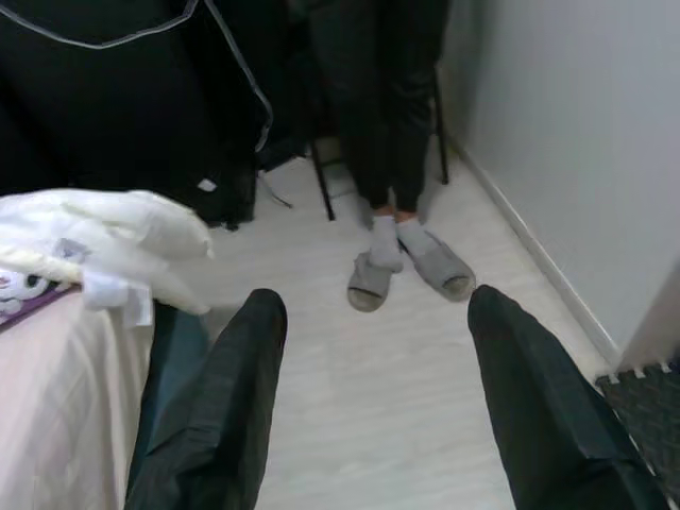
Prompt: How far does the surface at (417, 488) lie from the point of view of this shot?
Response: 806 mm

Prompt: How far does the surface at (325, 472) lie from the point of view of this shot?
Response: 845 mm

Prompt: How far does the surface at (506, 256) lie from the point of view of this shot?
Response: 1168 mm

Prompt: How far does the surface at (369, 242) lie from the point of view of this shot?
Response: 1292 mm

